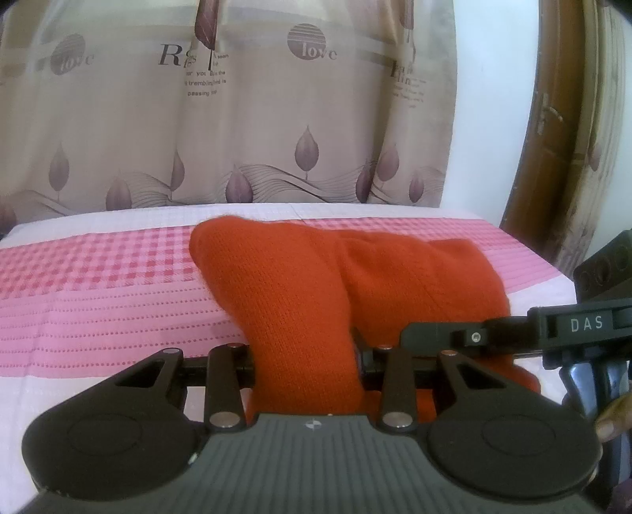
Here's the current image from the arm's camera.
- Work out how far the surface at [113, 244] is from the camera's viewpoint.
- About 36.1 centimetres
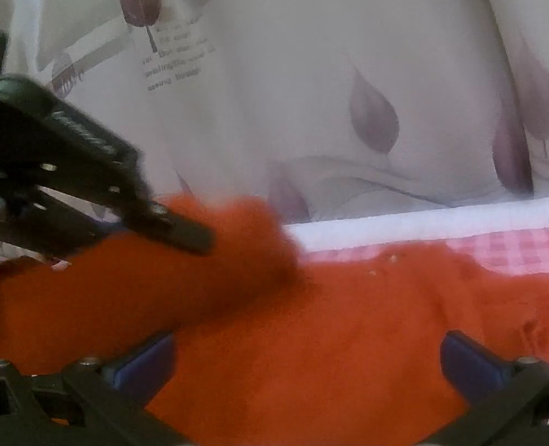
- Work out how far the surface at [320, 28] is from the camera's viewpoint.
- About 40.6 centimetres
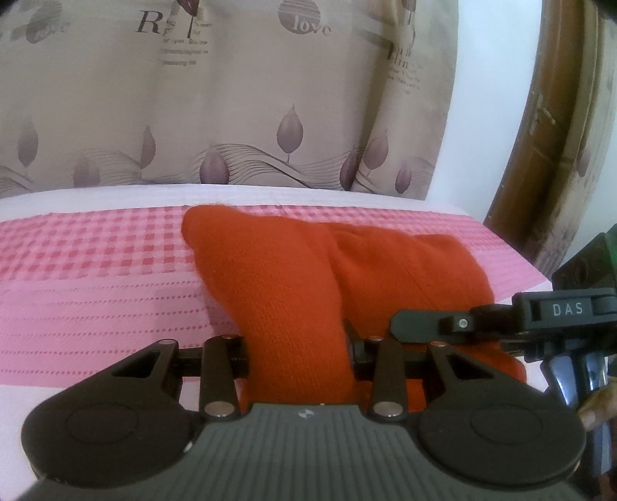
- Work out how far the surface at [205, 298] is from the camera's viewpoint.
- About 26.0 centimetres
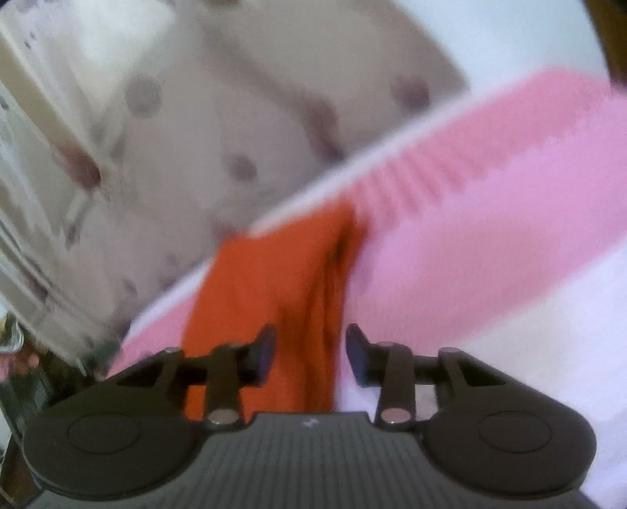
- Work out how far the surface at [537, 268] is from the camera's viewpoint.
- About 15.4 centimetres
